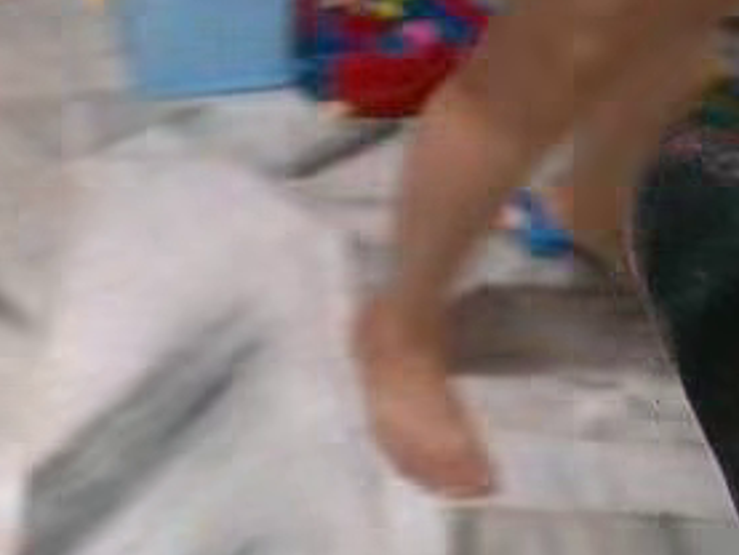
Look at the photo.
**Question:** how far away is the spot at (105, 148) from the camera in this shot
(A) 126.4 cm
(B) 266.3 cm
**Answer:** A

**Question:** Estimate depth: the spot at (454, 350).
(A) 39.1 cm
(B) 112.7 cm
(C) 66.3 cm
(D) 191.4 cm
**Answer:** B

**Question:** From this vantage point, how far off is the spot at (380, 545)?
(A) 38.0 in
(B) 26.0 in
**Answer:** A

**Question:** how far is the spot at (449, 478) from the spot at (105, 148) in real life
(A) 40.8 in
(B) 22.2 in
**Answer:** B

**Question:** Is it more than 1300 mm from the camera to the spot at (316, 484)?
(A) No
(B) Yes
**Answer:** A

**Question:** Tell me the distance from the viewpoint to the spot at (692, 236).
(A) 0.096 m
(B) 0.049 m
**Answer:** A

